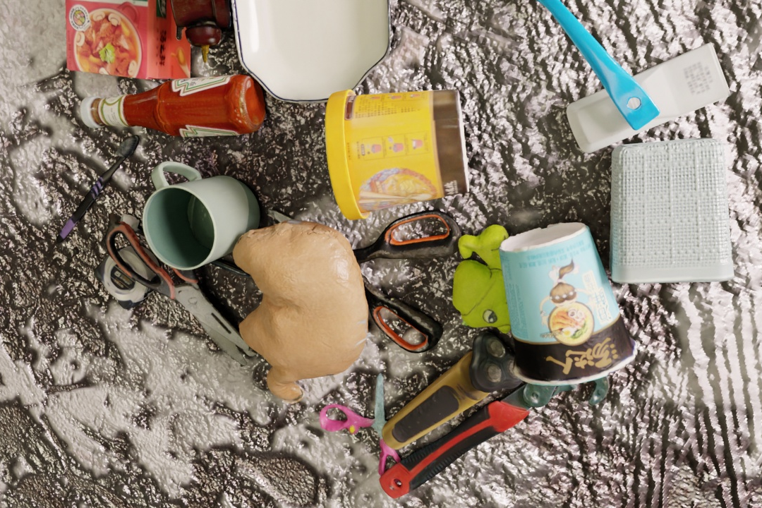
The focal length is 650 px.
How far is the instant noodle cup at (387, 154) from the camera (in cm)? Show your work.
Opposite edges: (326, 154), (466, 154)
True span across the line of sight: about 12.8 cm
Span in pixels = 466 - 326 = 140 px
Depth = focal length * true span / span in pixels = 650 * 12.8 / 140 = 59.4 cm
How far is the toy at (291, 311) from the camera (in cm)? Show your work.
Opposite edges: (294, 220), (294, 402)
True span across the line of sight: about 18.8 cm
Span in pixels = 402 - 220 = 182 px
Depth = focal length * true span / span in pixels = 650 * 18.8 / 182 = 67.1 cm
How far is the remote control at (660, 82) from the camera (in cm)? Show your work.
Opposite edges: (570, 129), (721, 68)
True span across the line of sight: about 14.1 cm
Span in pixels = sqrt((721 - 570)^2 + (129 - 68)^2) = 163 px
Depth = focal length * true span / span in pixels = 650 * 14.1 / 163 = 56.2 cm
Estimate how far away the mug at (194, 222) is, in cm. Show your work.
Opposite edges: (142, 215), (260, 215)
True span across the line of sight: about 12.2 cm
Span in pixels = 260 - 142 = 118 px
Depth = focal length * true span / span in pixels = 650 * 12.2 / 118 = 67.2 cm
